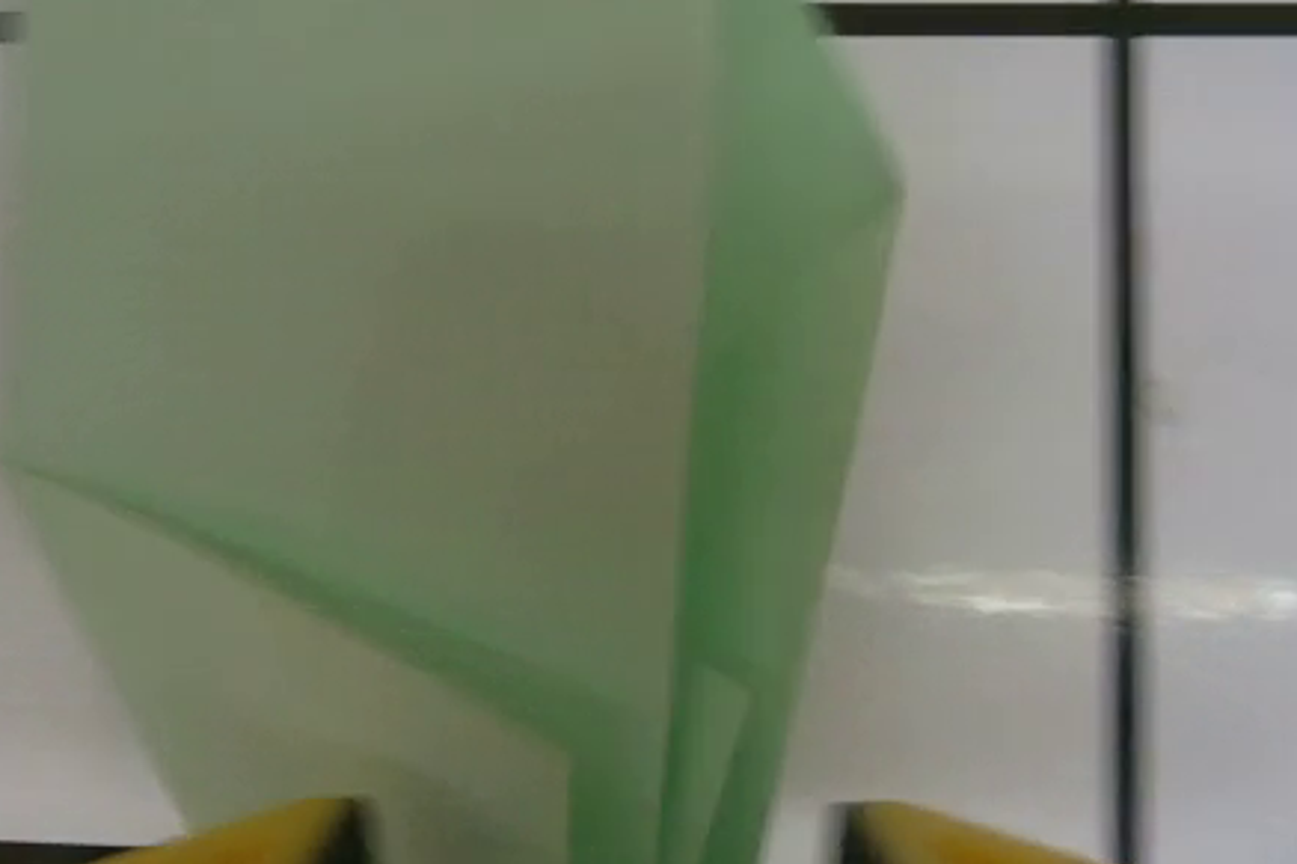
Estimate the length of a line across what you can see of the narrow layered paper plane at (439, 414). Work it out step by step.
True size ≈ 10.1 cm
Opposite edges: (4, 406), (855, 423)
Size in pixels = √((855 - 4)² + (423 - 406)²) = 851 px
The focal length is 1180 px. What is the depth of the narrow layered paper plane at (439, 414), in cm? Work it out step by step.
Depth = focal length × true size / size in pixels = 1180 × 10.1 / 851 = 14.0 cm
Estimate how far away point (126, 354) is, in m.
0.139
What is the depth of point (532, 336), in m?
0.135
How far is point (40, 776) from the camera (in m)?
0.138
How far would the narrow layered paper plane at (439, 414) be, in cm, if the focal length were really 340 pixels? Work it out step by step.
Depth = focal length × true size / size in pixels = 340 × 10.1 / 851 = 4.0 cm
